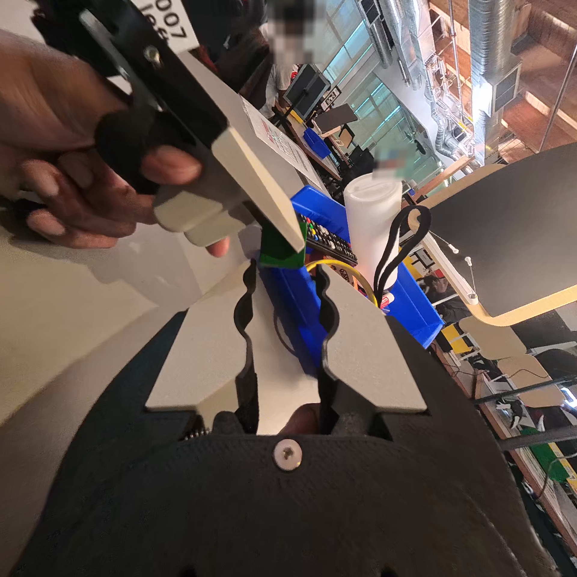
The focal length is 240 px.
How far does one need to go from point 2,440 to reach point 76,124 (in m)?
0.14

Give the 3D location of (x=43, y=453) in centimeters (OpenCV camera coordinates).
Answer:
(-10.9, 7.3, 10.8)

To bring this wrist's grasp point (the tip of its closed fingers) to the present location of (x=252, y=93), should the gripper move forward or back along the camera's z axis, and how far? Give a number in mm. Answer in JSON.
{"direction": "forward", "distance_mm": 1811}

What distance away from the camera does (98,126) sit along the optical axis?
10.1 cm

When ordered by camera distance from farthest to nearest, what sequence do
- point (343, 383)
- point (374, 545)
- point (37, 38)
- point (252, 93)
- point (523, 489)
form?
point (252, 93), point (523, 489), point (37, 38), point (343, 383), point (374, 545)

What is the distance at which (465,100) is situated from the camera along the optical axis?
15.981 ft

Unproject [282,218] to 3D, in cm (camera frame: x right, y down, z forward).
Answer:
(-0.3, -3.5, 12.1)

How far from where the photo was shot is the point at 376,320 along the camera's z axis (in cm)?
9.3

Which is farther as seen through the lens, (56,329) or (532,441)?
(532,441)

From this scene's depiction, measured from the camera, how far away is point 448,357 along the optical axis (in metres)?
1.54

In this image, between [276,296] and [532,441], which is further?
[532,441]

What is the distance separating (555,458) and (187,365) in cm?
240.7

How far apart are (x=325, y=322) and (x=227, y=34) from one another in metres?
0.20

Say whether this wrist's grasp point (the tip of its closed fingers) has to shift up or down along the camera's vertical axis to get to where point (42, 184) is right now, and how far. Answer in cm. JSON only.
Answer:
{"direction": "up", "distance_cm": 3.6}

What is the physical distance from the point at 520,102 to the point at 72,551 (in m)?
6.49

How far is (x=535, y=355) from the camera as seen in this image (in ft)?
4.96

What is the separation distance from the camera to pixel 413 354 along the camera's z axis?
7.9 cm

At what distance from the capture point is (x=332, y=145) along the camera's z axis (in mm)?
4725

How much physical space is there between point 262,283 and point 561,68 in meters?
5.47

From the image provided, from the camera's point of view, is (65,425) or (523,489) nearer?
(65,425)

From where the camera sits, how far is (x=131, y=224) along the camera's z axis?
0.520ft

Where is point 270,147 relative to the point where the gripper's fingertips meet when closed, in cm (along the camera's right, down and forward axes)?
(-4.4, -34.9, 47.4)

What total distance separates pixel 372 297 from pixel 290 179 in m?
0.41

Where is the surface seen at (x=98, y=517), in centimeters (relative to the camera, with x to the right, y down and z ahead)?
(-3.3, 3.9, 4.1)

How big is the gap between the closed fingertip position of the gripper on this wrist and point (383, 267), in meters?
0.24

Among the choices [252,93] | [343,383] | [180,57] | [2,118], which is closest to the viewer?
[343,383]

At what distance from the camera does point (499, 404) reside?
1.52 m
